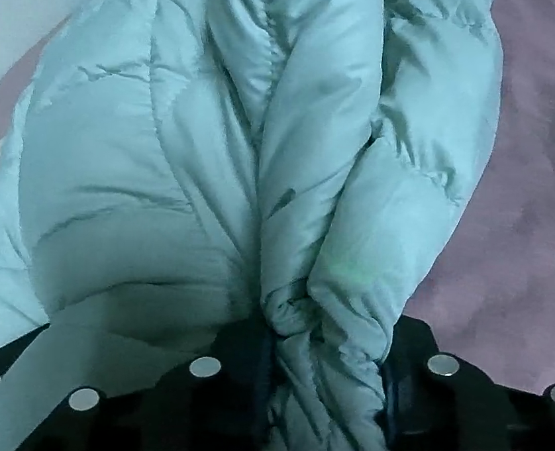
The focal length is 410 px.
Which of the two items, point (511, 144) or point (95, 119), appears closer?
point (511, 144)

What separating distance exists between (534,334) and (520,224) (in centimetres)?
3.4

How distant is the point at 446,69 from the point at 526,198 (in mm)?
47

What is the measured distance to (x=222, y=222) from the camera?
0.414 feet

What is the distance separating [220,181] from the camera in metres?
0.133

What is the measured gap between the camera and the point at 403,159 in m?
0.101

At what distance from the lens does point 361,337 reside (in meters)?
0.084

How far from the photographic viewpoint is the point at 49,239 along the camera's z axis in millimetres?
153

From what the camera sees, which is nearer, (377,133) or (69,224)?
(377,133)

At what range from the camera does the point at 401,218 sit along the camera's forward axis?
9.5 cm

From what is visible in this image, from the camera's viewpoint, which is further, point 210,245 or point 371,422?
point 210,245

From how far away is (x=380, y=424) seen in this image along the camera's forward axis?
0.077m

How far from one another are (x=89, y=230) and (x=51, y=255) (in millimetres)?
27

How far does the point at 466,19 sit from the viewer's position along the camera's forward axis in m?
0.105

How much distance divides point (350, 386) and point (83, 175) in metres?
0.123

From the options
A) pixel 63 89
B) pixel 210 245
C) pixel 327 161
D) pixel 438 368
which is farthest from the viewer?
pixel 63 89

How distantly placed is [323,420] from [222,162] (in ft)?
0.283

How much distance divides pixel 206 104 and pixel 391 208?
7.8 centimetres

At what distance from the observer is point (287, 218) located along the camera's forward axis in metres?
0.104

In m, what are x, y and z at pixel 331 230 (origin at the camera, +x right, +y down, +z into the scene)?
(0.013, 0.001, 0.098)

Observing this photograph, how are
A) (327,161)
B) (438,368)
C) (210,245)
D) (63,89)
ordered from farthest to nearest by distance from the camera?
(63,89) > (210,245) > (327,161) > (438,368)

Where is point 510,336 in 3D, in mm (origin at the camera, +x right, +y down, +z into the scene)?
(61, 31, 94)

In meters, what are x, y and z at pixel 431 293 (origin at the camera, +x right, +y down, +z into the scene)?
(0.044, 0.021, 0.111)
